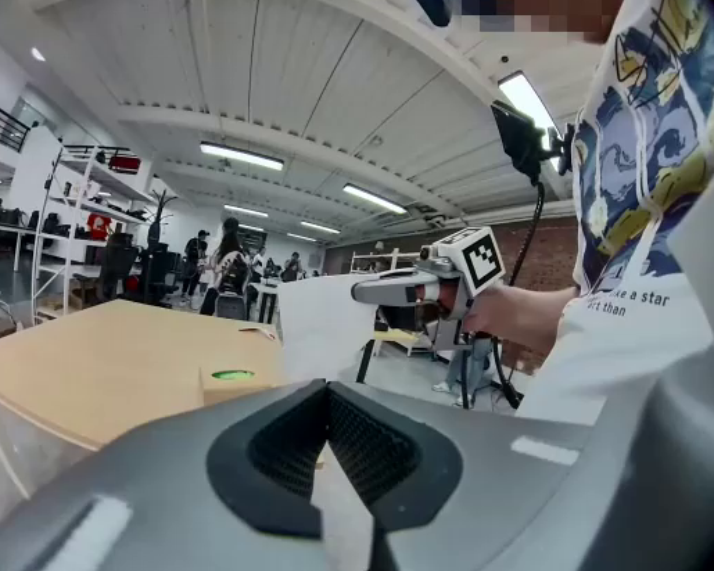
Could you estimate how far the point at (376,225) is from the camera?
505cm
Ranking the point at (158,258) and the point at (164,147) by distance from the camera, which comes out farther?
the point at (164,147)
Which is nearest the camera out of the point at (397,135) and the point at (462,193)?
the point at (397,135)
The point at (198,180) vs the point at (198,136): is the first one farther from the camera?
yes
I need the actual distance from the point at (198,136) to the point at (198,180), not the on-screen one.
203cm
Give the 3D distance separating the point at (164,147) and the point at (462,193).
519cm
